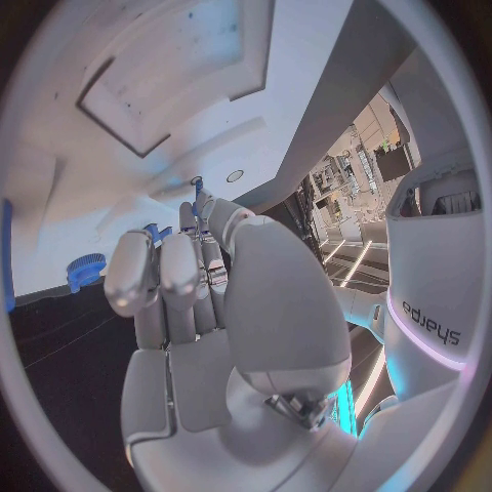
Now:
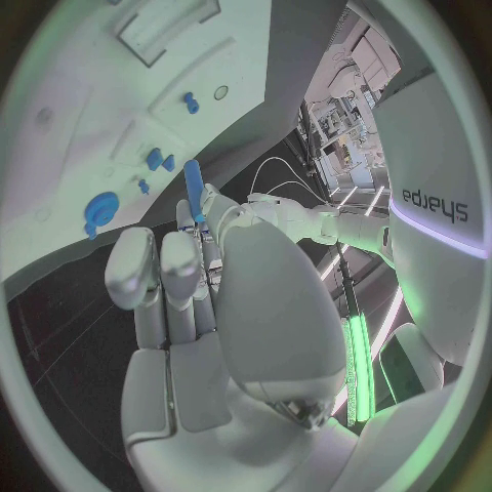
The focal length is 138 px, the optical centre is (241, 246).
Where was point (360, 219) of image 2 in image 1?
[353, 295]
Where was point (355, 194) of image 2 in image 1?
[343, 247]
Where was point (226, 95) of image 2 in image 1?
[239, 178]
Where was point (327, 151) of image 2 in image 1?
[319, 205]
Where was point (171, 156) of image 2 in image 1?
[169, 227]
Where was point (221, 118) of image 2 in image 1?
[229, 193]
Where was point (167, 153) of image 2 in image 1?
[164, 225]
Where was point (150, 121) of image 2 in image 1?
[147, 200]
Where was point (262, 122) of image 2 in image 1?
[267, 192]
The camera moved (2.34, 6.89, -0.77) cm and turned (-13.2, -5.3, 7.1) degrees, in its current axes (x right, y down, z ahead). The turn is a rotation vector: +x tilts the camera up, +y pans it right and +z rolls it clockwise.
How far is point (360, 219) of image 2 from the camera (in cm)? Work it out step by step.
Same point in image 1: (353, 295)
Lens distortion: too large to triangulate
Estimated depth ≈ 34.9 cm
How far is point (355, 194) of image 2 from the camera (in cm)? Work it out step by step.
Same point in image 1: (343, 247)
Lens distortion: too large to triangulate
Estimated depth ≈ 331.4 cm
